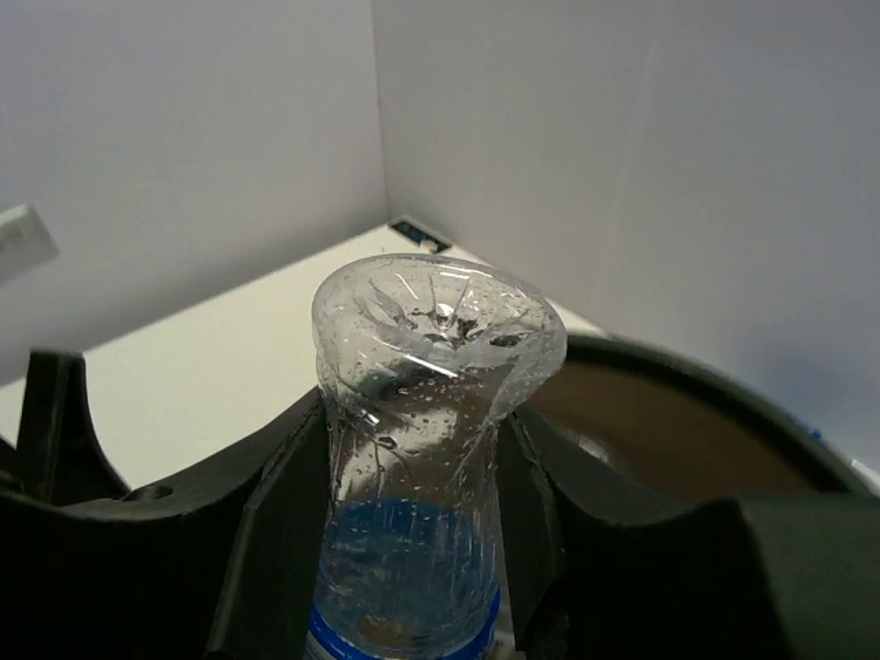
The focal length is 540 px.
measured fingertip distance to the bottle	5 centimetres.
